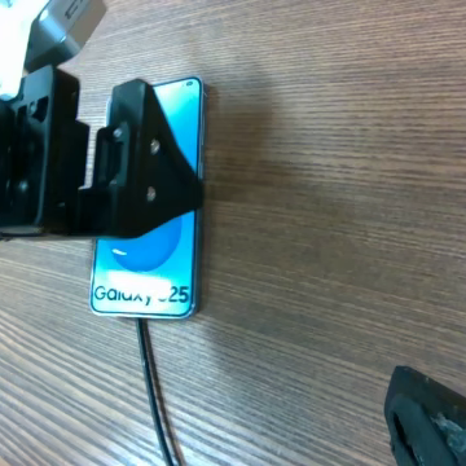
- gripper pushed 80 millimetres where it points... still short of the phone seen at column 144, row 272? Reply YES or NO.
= YES.
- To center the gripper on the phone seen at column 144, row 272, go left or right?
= left
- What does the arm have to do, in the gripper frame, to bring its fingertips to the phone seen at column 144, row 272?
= 24 millimetres to the left; 49 millimetres down; 136 millimetres forward.
